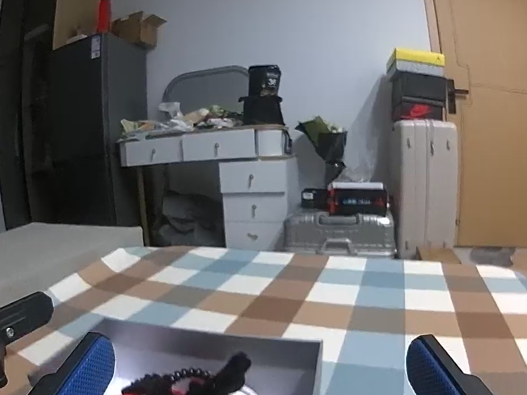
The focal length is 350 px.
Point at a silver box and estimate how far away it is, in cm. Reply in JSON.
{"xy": [311, 232], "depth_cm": 145.7}
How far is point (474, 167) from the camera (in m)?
1.840
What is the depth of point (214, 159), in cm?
171.8
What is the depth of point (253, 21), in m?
1.932
